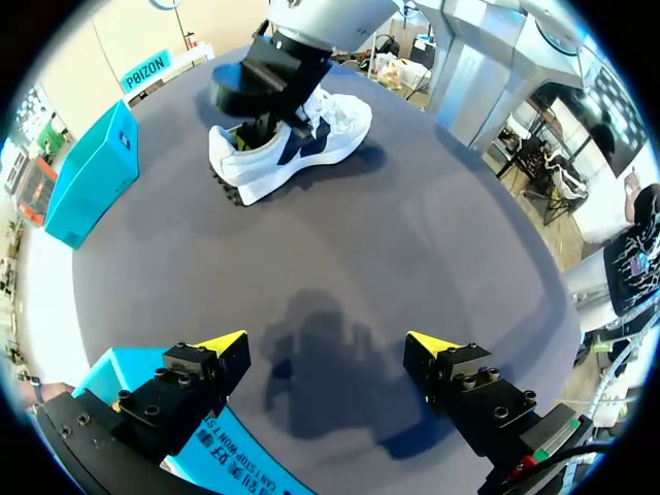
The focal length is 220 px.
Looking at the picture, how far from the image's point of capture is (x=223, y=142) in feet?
0.743

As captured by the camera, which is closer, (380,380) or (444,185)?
(380,380)

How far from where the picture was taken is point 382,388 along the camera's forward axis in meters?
0.230

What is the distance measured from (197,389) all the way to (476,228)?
40.2 centimetres

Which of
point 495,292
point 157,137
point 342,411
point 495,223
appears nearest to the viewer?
point 342,411

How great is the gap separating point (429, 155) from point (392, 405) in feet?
1.389

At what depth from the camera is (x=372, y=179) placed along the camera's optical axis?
33.1 centimetres

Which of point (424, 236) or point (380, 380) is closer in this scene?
point (380, 380)

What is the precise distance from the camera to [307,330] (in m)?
0.254

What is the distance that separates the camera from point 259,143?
251 mm

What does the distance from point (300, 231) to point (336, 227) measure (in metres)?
0.050

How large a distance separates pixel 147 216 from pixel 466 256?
564 millimetres

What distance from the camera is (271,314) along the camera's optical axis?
260 millimetres

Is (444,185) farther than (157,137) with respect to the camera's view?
No

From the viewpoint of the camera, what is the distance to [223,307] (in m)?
0.260

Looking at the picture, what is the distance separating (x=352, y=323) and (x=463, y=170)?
35.7 cm

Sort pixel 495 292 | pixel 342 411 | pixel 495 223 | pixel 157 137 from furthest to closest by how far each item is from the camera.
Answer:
pixel 157 137, pixel 495 223, pixel 495 292, pixel 342 411

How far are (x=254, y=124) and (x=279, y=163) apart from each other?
6.9 centimetres

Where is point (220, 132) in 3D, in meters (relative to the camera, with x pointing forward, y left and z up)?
(0.222, 0.137, 0.152)

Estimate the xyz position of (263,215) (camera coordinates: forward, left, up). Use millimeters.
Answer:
(306, 95, 55)

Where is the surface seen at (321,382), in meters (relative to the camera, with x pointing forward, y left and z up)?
(0.232, 0.009, -0.158)

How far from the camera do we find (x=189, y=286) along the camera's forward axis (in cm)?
26.7

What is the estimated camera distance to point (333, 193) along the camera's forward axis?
1.050 feet
